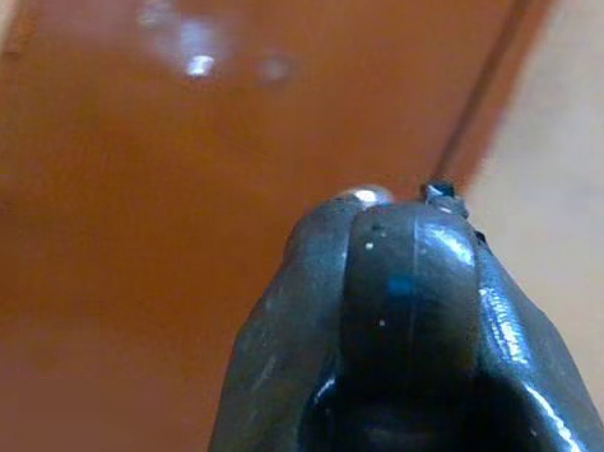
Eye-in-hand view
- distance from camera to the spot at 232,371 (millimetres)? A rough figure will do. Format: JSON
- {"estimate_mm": 66}
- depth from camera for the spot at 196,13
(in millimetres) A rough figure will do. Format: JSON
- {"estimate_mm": 819}
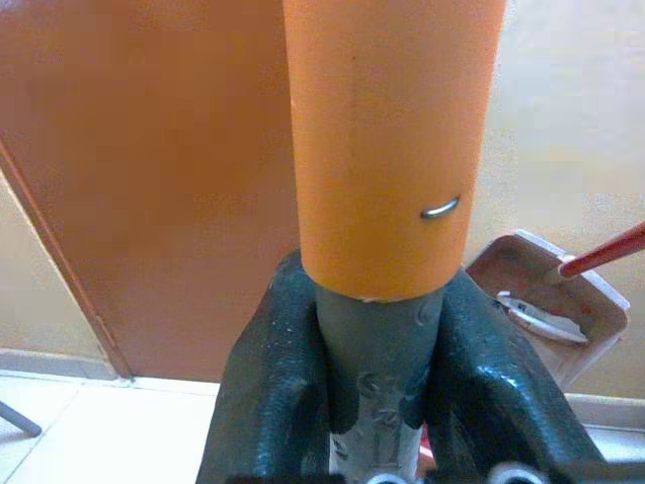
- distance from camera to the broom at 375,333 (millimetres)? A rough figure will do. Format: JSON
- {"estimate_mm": 61}
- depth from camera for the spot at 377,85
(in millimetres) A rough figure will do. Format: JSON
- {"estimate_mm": 53}
